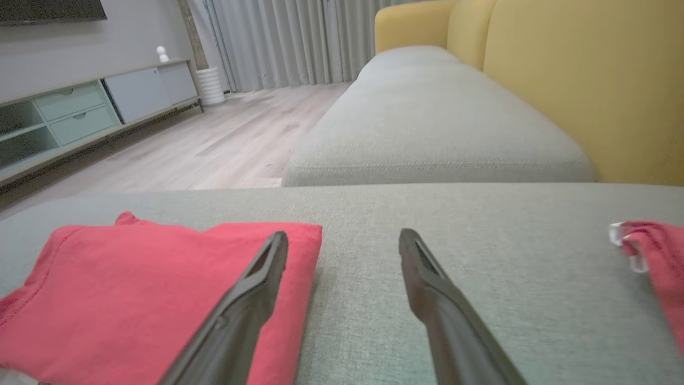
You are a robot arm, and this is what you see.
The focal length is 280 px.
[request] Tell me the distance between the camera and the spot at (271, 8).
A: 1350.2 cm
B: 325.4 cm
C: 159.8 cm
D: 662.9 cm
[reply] B
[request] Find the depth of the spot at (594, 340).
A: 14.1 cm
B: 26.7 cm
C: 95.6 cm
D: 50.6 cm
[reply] A
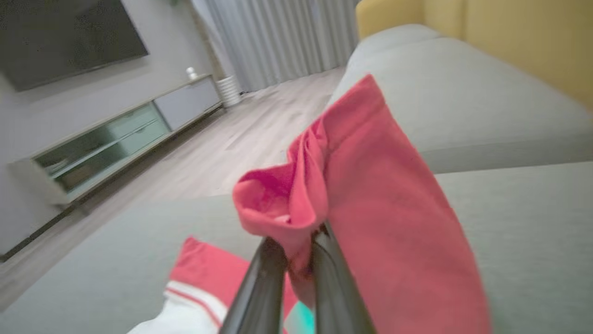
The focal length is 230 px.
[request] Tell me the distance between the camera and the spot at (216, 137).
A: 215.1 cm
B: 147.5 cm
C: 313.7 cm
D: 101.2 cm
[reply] A
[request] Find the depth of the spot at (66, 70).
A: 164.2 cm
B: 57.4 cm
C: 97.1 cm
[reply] A
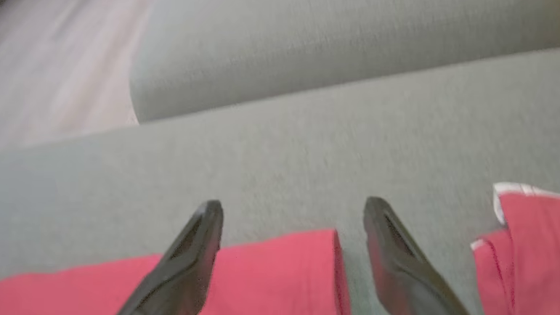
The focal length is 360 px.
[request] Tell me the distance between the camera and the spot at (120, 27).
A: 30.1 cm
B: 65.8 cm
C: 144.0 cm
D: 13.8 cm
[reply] C
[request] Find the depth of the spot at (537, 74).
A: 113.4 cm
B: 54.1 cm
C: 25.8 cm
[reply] C
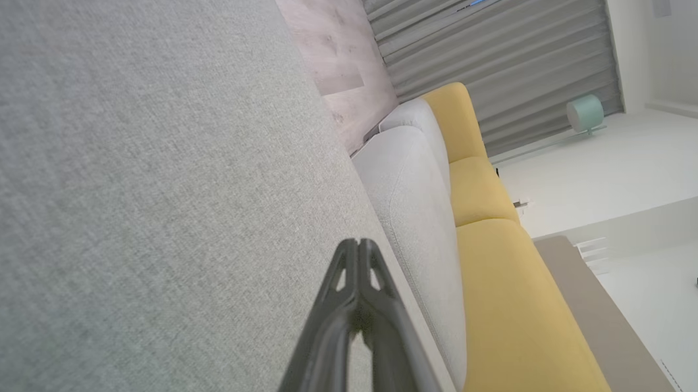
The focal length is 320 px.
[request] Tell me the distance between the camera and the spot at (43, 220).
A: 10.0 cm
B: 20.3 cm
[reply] A
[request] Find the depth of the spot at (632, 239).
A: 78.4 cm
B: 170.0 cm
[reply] B
